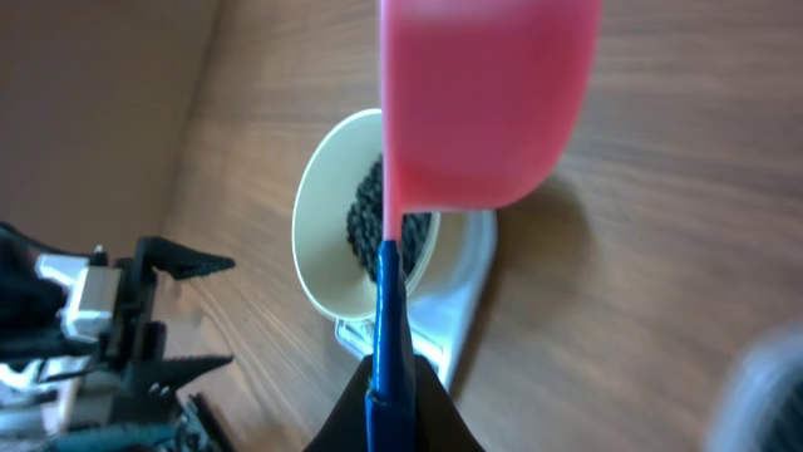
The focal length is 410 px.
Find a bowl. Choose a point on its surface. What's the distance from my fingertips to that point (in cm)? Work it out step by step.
Where the fingertips would meet: pixel (396, 374), depth ≈ 9.5 cm
Bowl: pixel (339, 286), depth ≈ 36.4 cm
Ahead = object depth - fingertip depth = 36.4 - 9.5 = 26.9 cm
Right of the fingertips ≈ -5.2 cm
Down from the fingertips ≈ 2.0 cm
Total distance = sqrt(ahead^2 + right^2 + down^2) = sqrt(26.9^2 + (-5.2)^2 + 2.0^2) = 27.5 cm
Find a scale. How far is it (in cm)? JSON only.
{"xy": [442, 306], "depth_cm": 34.7}
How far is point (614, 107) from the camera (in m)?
0.297
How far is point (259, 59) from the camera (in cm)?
72.1
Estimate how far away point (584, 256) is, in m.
0.297
